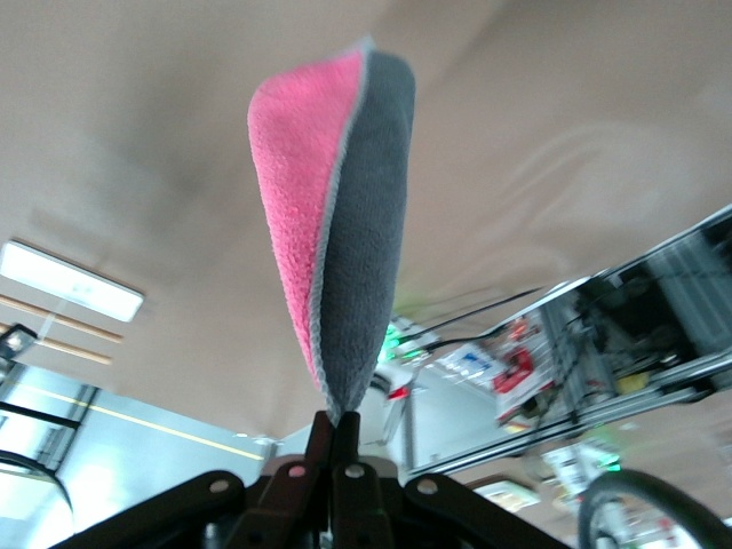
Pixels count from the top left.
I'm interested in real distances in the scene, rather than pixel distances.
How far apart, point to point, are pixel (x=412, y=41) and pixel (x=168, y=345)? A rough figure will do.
84 cm
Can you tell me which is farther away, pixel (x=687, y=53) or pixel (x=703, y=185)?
pixel (x=703, y=185)
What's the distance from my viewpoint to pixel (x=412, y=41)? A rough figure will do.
52 cm
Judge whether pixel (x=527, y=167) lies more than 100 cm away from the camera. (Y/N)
N
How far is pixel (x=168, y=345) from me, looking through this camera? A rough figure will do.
102 cm
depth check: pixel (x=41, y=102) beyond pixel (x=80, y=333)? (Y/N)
N
